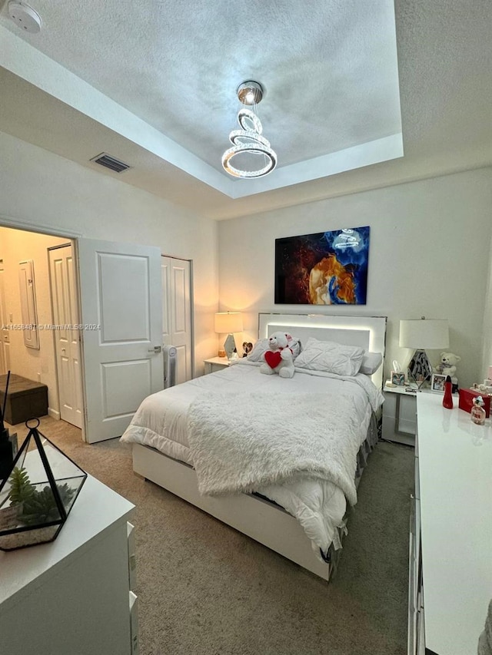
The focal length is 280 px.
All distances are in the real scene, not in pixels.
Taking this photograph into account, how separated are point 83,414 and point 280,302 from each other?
2586 mm

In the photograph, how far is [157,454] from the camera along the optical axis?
6.73 feet

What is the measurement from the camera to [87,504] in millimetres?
871

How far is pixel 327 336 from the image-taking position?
3.37 meters

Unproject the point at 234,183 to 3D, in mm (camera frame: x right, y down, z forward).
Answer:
(-143, -1732, 3373)

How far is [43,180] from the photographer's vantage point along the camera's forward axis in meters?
2.41

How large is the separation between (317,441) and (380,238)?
98.4 inches

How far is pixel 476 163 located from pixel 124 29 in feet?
9.49

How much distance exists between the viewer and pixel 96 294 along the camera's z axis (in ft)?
9.07

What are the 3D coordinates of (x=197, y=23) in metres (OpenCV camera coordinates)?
(-0.26, -1.63, 1.51)

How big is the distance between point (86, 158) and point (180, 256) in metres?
1.46

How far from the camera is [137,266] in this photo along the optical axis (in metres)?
3.03

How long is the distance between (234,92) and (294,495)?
2.58 m

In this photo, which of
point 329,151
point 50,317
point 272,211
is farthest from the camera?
point 272,211

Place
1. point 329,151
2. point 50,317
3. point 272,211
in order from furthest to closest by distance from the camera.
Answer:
point 272,211
point 50,317
point 329,151

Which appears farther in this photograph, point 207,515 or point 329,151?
point 329,151

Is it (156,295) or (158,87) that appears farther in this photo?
(156,295)

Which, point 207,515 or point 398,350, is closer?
point 207,515

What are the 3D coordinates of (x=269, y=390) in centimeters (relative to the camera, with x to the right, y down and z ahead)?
(19, 52, 231)

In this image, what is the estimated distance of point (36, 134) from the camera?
7.09 feet

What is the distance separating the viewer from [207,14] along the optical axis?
57.6 inches

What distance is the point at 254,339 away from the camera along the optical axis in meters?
4.06

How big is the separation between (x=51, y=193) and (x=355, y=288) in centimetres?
316
